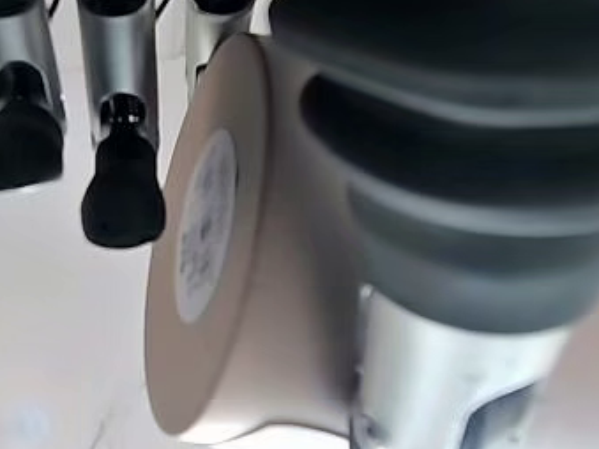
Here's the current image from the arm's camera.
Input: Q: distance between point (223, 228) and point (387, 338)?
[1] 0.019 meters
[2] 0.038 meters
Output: 2
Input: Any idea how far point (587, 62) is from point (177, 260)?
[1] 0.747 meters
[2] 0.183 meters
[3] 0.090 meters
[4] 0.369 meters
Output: 3
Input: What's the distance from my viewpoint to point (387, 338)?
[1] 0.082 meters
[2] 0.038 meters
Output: 1
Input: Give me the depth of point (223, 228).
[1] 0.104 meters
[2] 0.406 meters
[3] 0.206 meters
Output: 1
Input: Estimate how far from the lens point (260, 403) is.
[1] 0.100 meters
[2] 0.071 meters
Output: 1
